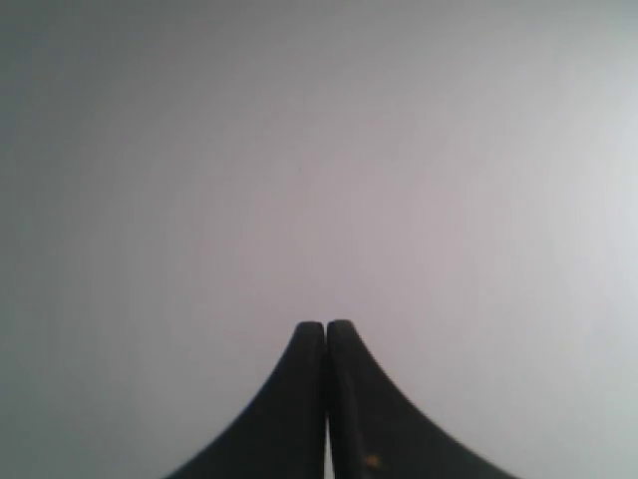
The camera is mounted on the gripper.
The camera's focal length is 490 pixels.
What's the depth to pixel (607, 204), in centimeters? 72.8 cm, roughly.
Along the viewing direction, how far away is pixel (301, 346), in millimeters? Pixel (301, 346) sits about 101 mm away.
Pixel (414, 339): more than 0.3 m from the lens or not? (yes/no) Yes
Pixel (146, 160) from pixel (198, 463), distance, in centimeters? Somewhere around 78.7 cm.
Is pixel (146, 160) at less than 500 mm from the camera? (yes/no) No
